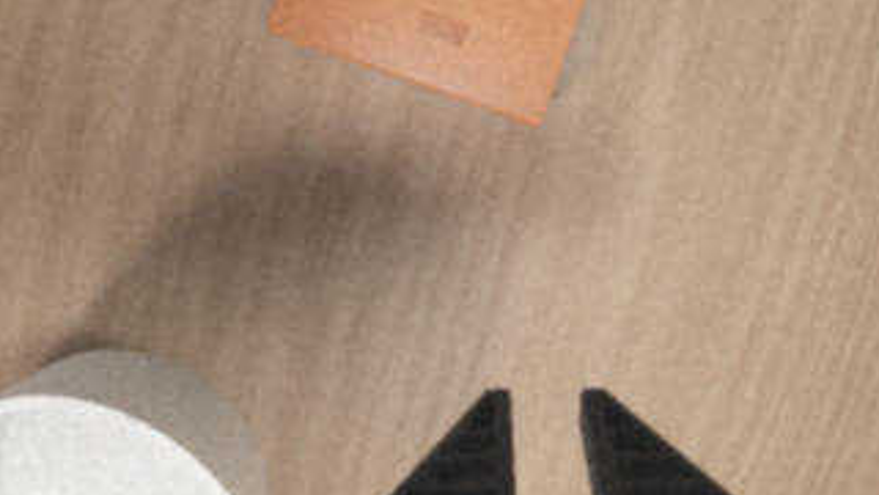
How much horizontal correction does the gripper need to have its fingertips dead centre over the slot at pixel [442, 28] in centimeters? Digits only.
9
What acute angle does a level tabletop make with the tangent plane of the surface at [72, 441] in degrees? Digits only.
0
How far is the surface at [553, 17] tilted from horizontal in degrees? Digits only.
0
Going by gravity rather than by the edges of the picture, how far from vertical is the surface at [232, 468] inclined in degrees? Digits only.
4
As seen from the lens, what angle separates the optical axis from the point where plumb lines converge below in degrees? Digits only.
10
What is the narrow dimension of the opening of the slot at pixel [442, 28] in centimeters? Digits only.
1
